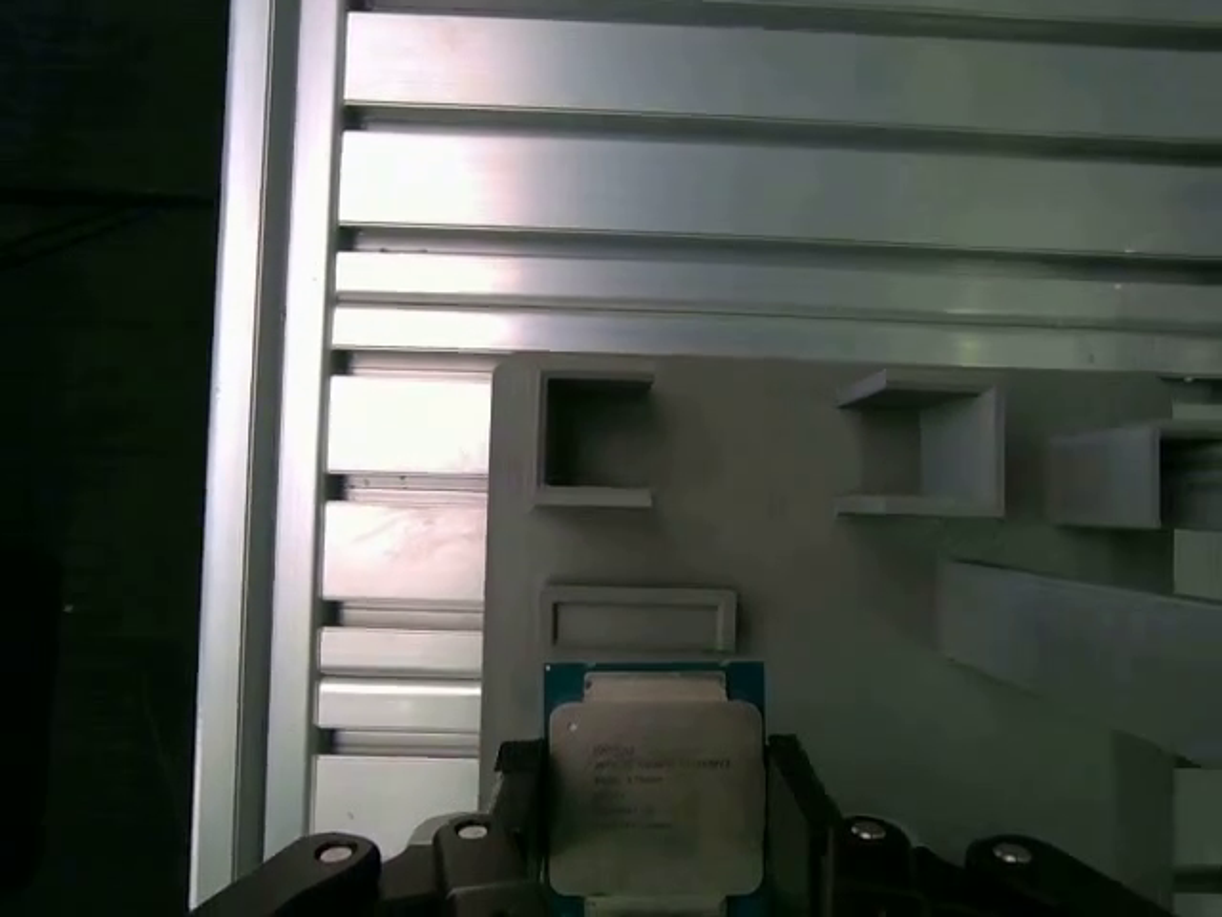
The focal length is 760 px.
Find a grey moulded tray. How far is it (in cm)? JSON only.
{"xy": [930, 425], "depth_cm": 23.0}
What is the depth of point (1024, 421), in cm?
24.0
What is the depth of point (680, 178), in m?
0.246
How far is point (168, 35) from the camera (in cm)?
107.9
